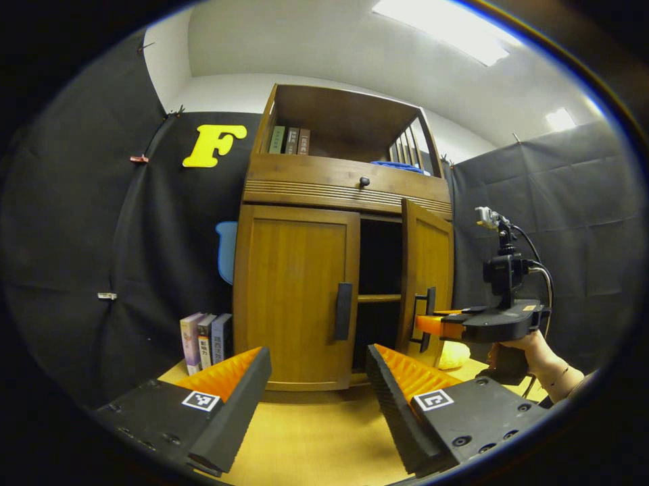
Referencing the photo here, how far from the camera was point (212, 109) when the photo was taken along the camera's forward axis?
3.290 ft

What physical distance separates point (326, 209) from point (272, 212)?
0.414 feet

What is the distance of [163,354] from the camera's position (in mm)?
659

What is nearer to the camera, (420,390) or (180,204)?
(420,390)

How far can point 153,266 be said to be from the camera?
0.720 m

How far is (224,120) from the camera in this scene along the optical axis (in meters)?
0.951

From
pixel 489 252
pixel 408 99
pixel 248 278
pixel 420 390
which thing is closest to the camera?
pixel 420 390

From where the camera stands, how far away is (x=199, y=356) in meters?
0.512

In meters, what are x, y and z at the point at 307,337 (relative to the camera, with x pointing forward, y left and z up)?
(0.465, 0.038, -0.255)

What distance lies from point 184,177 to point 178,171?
5.8cm

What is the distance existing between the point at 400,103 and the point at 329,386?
3.745 feet

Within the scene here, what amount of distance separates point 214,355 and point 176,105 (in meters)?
1.550

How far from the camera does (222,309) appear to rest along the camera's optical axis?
823mm

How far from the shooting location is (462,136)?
1855 mm

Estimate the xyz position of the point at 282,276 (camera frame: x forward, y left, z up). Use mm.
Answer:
(470, 92, -85)

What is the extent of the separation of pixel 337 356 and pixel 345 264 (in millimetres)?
270

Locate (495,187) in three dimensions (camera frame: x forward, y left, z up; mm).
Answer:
(1027, -1109, 411)

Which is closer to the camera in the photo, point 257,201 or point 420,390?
point 420,390

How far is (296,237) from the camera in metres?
0.484

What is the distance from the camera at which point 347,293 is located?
460 mm

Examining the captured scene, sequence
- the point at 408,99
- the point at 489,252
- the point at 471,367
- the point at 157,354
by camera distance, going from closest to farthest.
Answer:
the point at 471,367
the point at 157,354
the point at 489,252
the point at 408,99

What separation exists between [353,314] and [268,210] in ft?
1.126

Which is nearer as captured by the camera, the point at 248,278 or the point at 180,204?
the point at 248,278
